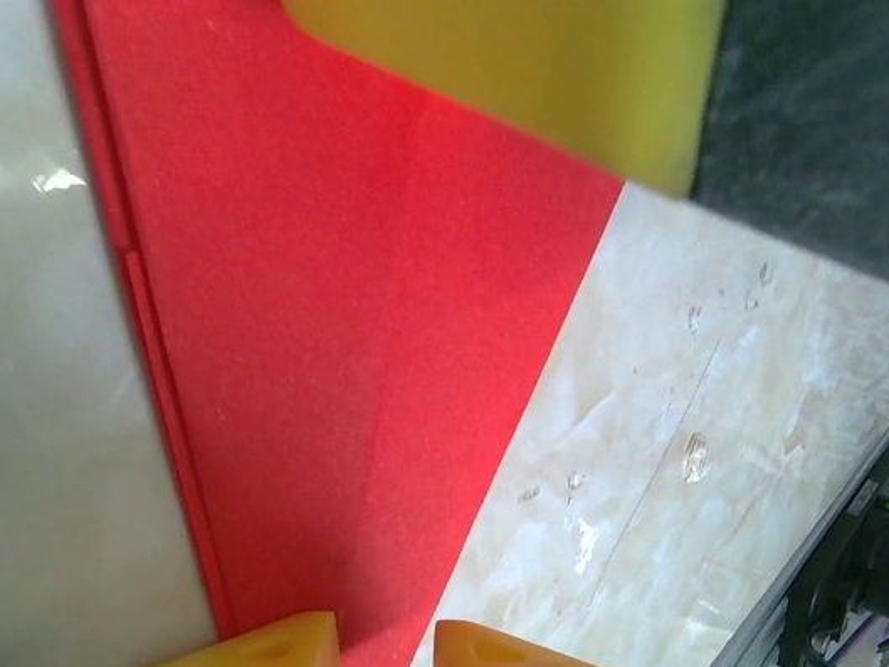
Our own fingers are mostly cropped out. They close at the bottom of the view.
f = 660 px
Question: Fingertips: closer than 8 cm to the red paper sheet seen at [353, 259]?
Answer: Yes.

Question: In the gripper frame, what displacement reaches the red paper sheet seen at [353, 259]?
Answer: Left: 0.4 cm; up: 5.2 cm; forward: 1.3 cm.

